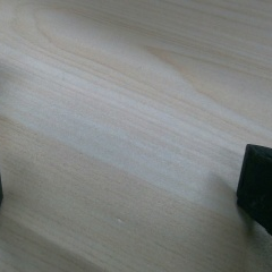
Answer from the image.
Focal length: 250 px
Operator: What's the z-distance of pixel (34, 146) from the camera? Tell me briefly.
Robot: Depth: 0.103 m.
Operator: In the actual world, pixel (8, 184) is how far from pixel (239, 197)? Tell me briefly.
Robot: Just about 0.092 m.
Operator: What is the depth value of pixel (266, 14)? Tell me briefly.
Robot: Roughly 0.160 m.
